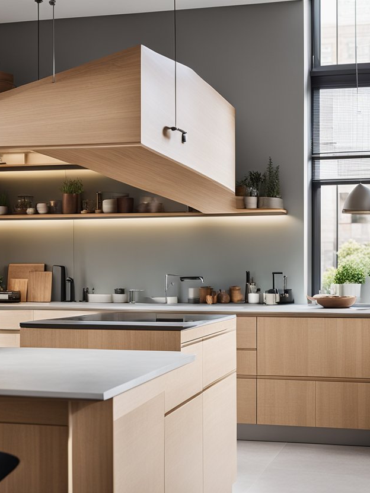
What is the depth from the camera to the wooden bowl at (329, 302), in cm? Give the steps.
Edge pixels: (307, 297), (356, 299)
Actual size across the line of sight ~ 38.6 cm
Apparent size = sqrt((356 - 307)**2 + (299 - 297)**2) = 49 px
Focal length ~ 760 px
Distance from the camera = focal length * actual size / apparent size = 760 * 38.6 / 49 = 598.7 cm
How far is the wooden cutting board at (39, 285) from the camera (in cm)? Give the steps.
Edge pixels: (40, 271), (40, 302)
Actual size across the line of sight ~ 28.6 cm
Apparent size = 302 - 271 = 31 px
Distance from the camera = focal length * actual size / apparent size = 760 * 28.6 / 31 = 701.2 cm
